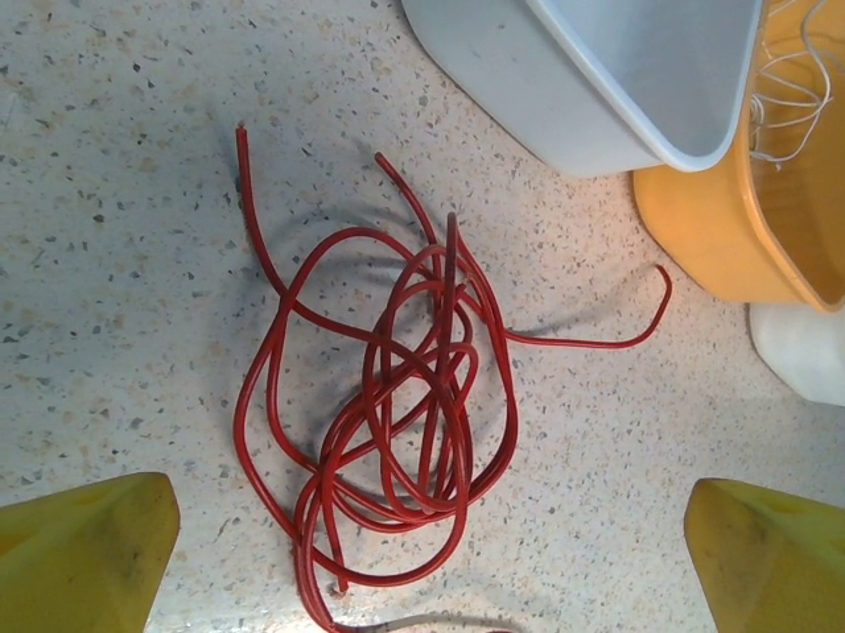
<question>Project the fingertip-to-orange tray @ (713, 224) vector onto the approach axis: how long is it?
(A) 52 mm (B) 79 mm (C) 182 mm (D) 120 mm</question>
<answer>(C) 182 mm</answer>
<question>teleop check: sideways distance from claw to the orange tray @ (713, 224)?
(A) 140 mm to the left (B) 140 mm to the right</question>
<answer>(B) 140 mm to the right</answer>
